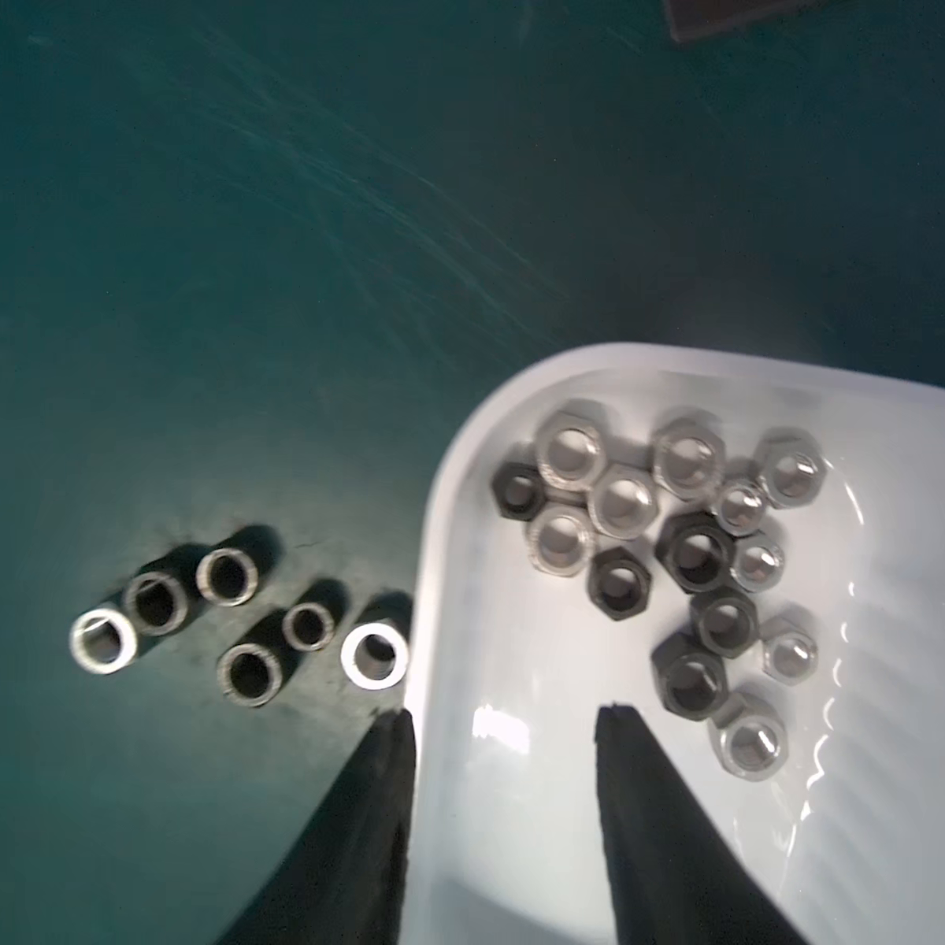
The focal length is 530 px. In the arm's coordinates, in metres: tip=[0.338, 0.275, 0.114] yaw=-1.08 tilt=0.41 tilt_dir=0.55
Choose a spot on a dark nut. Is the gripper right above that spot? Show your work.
Dark nut: at (722, 612)
Where the gripper would land: (500, 593)
Gap right in the image ~ 0.081 m
Gap up in the image ~ -0.005 m
Image right, in the arm's axes = (cos(yaw), sin(yaw)) = (cos(-1.08), sin(-1.08)) = (0.471, -0.882)
Image up, in the arm's axes = (-sin(yaw), cos(yaw)) = (0.882, 0.471)
Move = gap right * image right + gap up * image up = 0.081 * (0.471, -0.882) + (-0.005) * (0.882, 0.471) = (0.034, -0.074) m
New position = tip + move = (0.338, 0.275) + (0.034, -0.074) = (0.372, 0.201) m
Distance to move = sqrt(0.034**2 + (-0.074)**2) = 0.081 m
Lined up (within 0.02 m)? 0.081 >= 0.02, so no
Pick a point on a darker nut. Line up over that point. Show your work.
Darker nut: at (695, 549)
Where the gripper would land: (500, 593)
Gap right in the image ~ 0.069 m
Gap up in the image ~ 0.017 m
Image right, in the arm's axes = (cos(yaw), sin(yaw)) = (cos(-1.08), sin(-1.08)) = (0.471, -0.882)
Image up, in the arm's axes = (-sin(yaw), cos(yaw)) = (0.882, 0.471)
Move = gap right * image right + gap up * image up = 0.069 * (0.471, -0.882) + 0.017 * (0.882, 0.471) = (0.047, -0.053) m
New position = tip + move = (0.338, 0.275) + (0.047, -0.053) = (0.385, 0.222) m
Distance to move = sqrt(0.047**2 + (-0.053)**2) = 0.071 m
Lined up before the move (within 0.02 m)? 0.071 >= 0.02, so no
